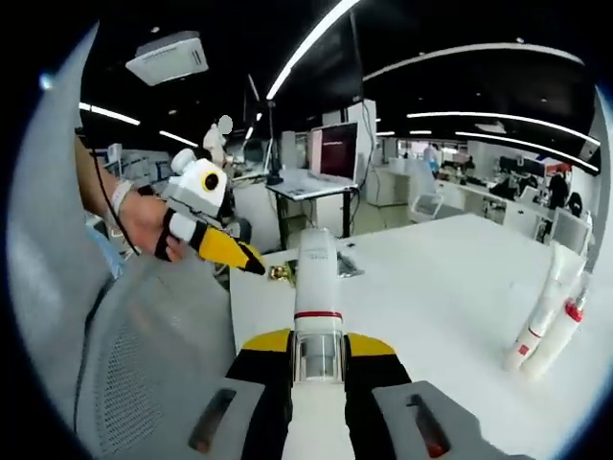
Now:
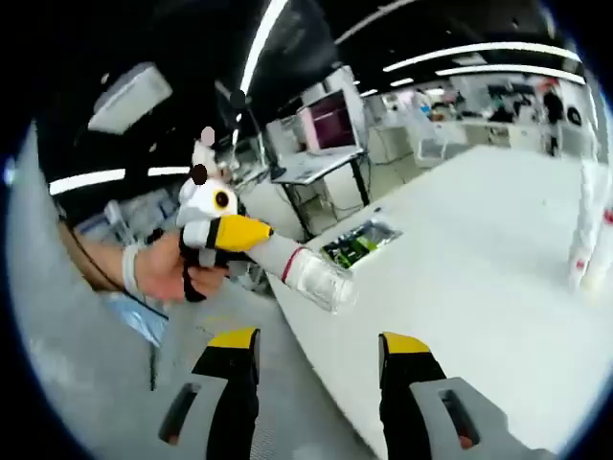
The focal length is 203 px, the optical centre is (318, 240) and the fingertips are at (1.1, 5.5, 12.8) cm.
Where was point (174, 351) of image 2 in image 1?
[127, 288]
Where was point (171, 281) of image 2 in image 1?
[149, 234]
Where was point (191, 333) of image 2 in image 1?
[148, 279]
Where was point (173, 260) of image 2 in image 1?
[157, 223]
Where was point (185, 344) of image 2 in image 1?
[139, 286]
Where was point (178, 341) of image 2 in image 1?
[134, 282]
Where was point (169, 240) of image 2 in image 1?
[158, 201]
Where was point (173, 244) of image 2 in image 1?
[160, 212]
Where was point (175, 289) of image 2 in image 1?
[149, 240]
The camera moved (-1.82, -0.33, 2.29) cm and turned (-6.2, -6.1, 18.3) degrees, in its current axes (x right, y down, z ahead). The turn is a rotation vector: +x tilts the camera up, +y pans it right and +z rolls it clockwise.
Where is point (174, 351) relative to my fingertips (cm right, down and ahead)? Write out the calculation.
Same point in image 1: (127, 288)
Lens distortion: too large to triangulate
Depth ≈ 16.8 cm
Right of the camera ≈ -17.1 cm
Down from the camera ≈ 13.2 cm
Offset = (right, down, depth) - fingertips = (-17.1, 13.2, 16.8) - (1.1, 5.5, 12.8) = (-18.2, 7.7, 4.0) cm
Is that point where the fingertips would close? no
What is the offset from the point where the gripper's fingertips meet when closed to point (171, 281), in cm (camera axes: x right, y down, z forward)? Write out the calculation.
Same point in image 1: (149, 234)
Lens distortion: too large to triangulate
Depth ≈ 20.3 cm
Right of the camera ≈ -18.5 cm
Down from the camera ≈ 5.2 cm
Offset = (right, down, depth) - fingertips = (-18.5, 5.2, 20.3) - (1.1, 5.5, 12.8) = (-19.6, -0.3, 7.5) cm
Is that point where the fingertips would close? no
